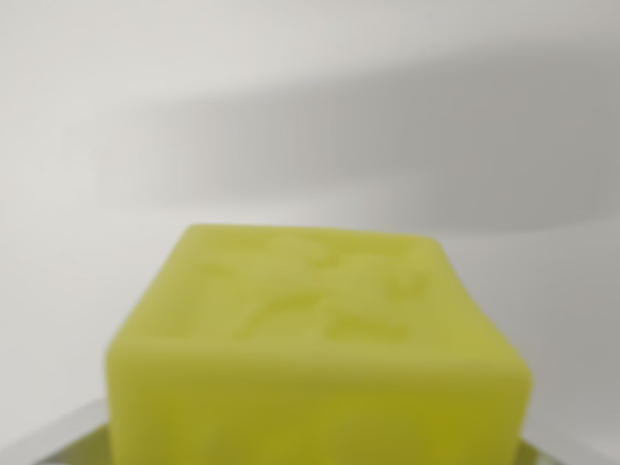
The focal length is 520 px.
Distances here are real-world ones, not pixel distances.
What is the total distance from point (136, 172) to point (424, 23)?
0.431ft

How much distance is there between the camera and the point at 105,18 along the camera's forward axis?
0.204 m

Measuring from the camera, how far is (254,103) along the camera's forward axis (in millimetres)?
213

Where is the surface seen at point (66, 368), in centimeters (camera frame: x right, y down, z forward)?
(-11.6, 6.5, 25.0)

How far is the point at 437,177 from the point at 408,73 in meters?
0.045

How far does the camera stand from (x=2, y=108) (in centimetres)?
21.5

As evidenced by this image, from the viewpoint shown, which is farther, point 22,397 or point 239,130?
point 22,397

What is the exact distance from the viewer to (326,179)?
0.222 meters

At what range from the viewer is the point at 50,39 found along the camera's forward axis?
206 mm

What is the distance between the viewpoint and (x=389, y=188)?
0.223 m

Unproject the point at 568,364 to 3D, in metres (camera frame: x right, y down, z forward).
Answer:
(0.122, 0.062, 0.247)

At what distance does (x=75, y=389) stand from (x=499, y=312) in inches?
8.02

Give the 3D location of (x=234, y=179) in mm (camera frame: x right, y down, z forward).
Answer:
(-32, -22, 222)

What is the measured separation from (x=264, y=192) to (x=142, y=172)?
52 millimetres

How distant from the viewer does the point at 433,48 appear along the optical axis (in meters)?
0.206

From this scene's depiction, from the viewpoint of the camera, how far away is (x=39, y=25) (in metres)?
0.205

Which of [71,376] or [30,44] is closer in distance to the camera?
[30,44]

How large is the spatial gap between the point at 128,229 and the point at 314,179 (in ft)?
0.276

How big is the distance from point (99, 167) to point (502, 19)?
0.567ft

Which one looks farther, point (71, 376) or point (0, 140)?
point (71, 376)

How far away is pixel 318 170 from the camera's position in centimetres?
22.1
